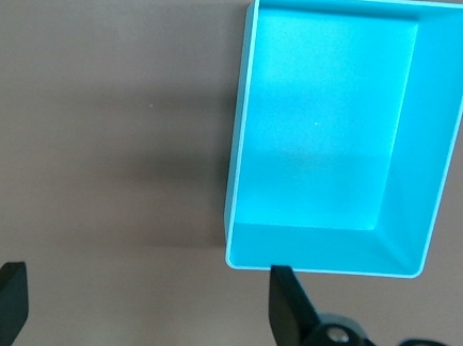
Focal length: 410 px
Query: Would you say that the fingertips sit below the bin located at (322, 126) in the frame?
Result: yes
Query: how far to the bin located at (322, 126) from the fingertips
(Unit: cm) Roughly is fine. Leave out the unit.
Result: 44
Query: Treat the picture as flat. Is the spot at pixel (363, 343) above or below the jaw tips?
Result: below
